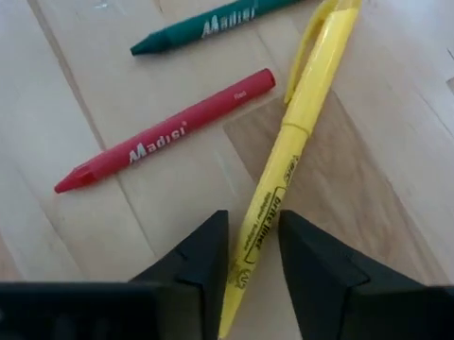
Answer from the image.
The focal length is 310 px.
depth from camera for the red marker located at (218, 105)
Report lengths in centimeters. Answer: I'd estimate 9.5 cm.
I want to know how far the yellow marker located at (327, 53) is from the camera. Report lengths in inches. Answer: Close to 3.8 in.
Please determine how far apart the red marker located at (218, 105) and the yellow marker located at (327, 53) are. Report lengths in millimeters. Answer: Best guess: 38 mm.
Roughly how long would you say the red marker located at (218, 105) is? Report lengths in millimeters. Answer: close to 74 mm
